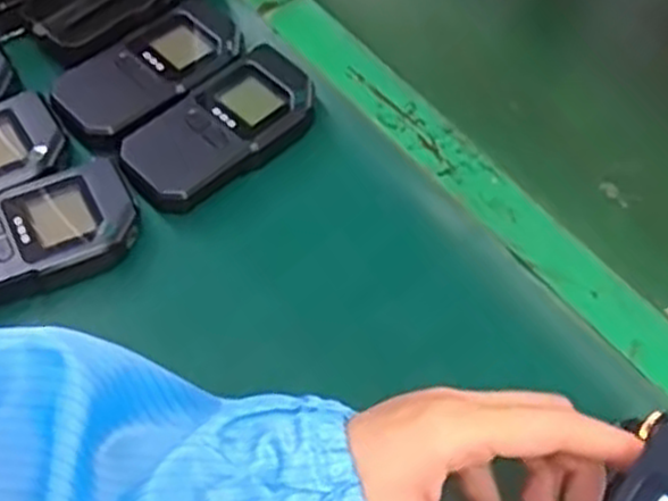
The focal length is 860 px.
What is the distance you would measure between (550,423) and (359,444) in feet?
0.228

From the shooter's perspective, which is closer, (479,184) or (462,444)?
(462,444)

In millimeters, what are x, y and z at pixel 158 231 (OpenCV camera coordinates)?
(-93, -10, 448)

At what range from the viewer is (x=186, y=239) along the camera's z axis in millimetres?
452

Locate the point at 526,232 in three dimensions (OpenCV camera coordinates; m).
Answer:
(0.101, -0.009, 0.463)

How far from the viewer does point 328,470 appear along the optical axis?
0.311 m

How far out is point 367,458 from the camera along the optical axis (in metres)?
0.316

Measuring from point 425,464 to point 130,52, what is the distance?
0.307 meters

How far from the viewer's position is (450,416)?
312 mm

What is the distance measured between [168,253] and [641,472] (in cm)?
25.5

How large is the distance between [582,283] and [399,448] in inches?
7.01

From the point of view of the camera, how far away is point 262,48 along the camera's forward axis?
0.504 m

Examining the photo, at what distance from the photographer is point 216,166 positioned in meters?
0.451

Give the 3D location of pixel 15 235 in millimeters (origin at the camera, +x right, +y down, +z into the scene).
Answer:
(-158, -7, 417)

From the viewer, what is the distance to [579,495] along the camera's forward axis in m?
0.330

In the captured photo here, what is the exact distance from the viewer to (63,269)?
16.37 inches

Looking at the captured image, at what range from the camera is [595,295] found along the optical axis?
1.458 feet

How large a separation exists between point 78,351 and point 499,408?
0.161m

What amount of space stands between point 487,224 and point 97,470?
0.247 meters
